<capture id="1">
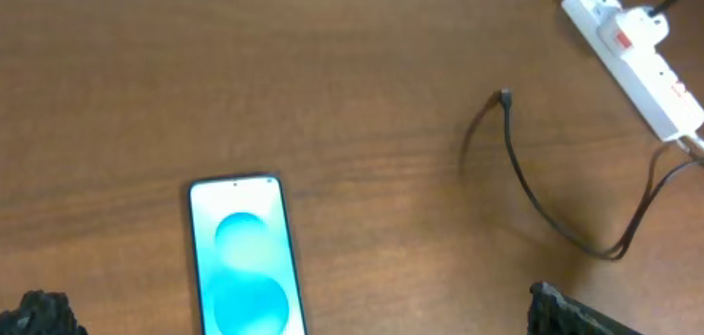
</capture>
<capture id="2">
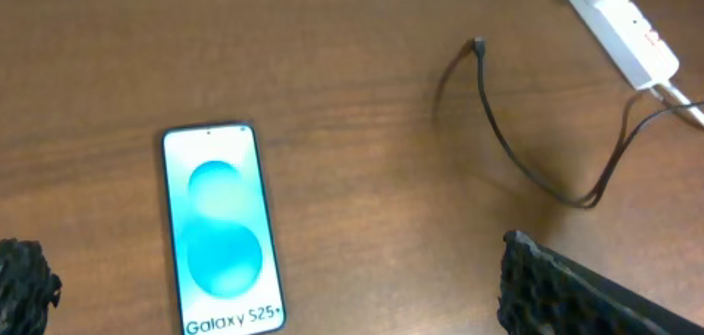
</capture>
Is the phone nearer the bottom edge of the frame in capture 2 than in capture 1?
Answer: no
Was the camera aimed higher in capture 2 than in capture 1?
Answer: no
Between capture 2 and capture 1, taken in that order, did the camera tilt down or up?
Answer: up
